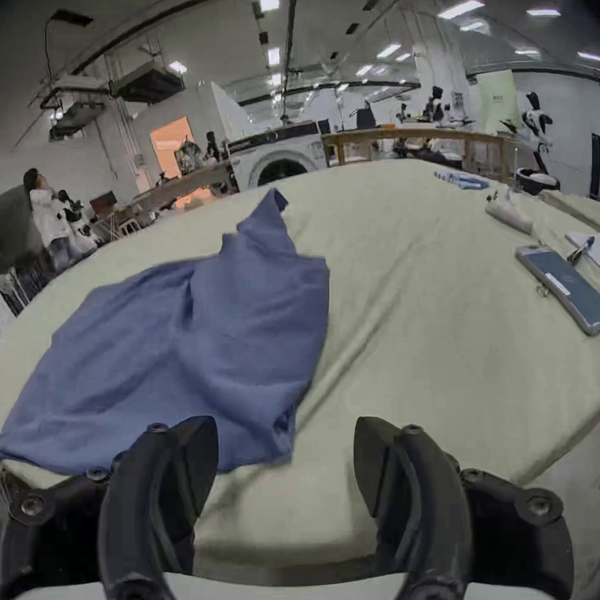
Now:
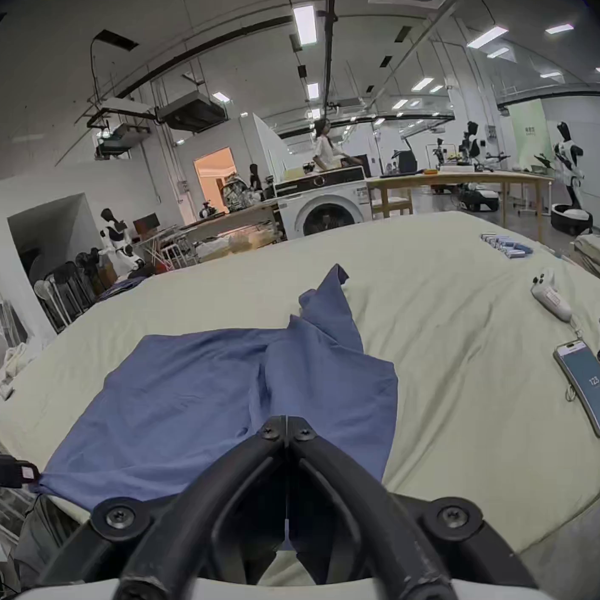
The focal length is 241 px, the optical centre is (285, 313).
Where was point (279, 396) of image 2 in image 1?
[201, 304]
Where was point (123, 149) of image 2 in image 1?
[77, 127]
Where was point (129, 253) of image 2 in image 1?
[87, 233]
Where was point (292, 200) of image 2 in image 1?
[245, 156]
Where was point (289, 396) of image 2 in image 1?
[210, 301]
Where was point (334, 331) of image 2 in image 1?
[265, 242]
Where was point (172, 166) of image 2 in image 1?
[128, 140]
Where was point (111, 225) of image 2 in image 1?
[67, 206]
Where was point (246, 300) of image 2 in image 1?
[188, 240]
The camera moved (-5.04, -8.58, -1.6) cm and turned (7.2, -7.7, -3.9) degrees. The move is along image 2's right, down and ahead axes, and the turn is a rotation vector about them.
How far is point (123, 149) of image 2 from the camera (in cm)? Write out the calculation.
In image 1: (77, 127)
Lens distortion: too large to triangulate
Depth ≈ 429.8 cm
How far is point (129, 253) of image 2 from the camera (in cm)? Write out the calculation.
In image 1: (87, 233)
Lens distortion: too large to triangulate
Depth ≈ 348.0 cm
